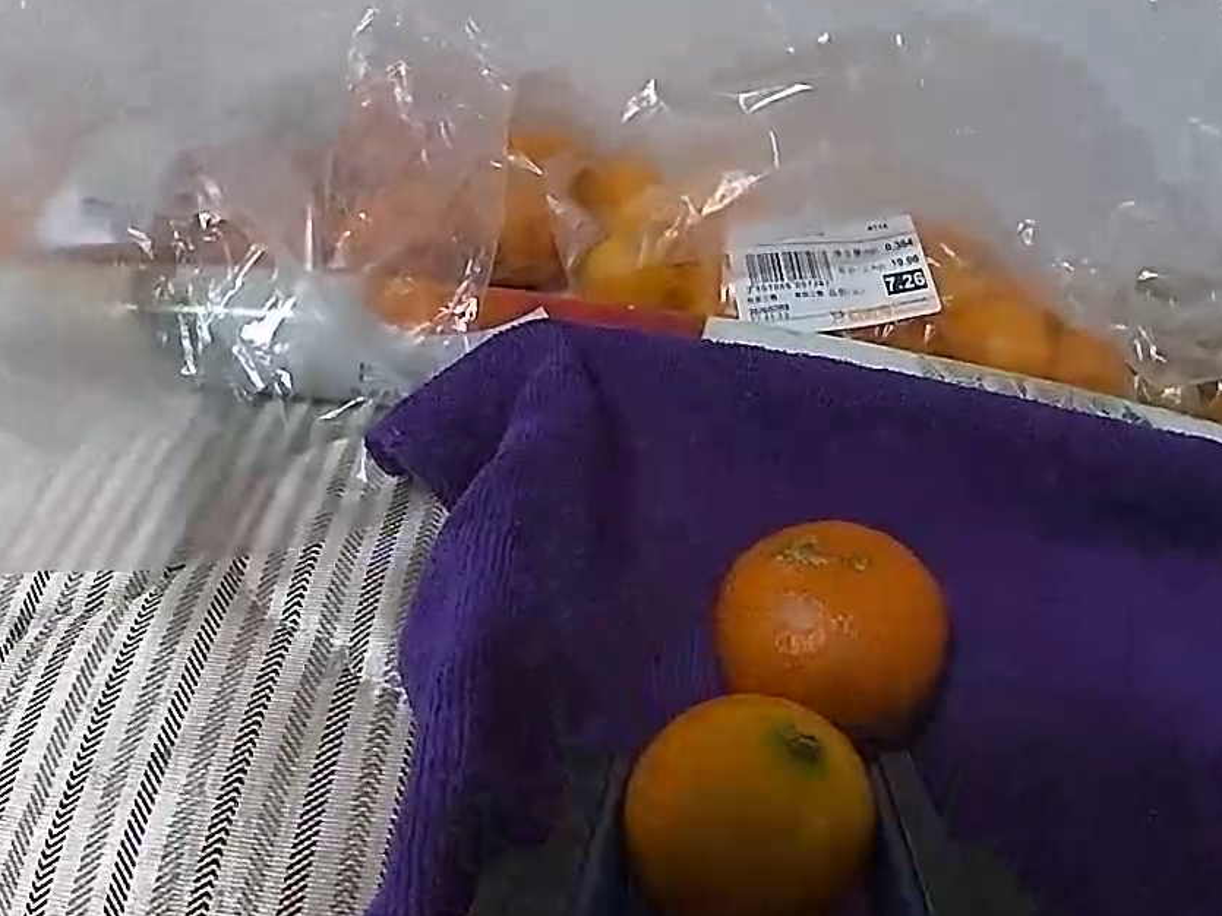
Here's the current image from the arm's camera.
Q: Is a gripper opening of 60 mm too small to fit around the orange fruit near (747,811)?
A: no
Q: The orange fruit near (747,811) is fixed in place; which horizontal direction should the purple towel near (1186,726) be shifted to reach it?
A: left
Q: Depth check: is the purple towel near (1186,726) closer to or farther from the camera than the orange fruit near (747,811) is? Answer closer or farther.
A: farther
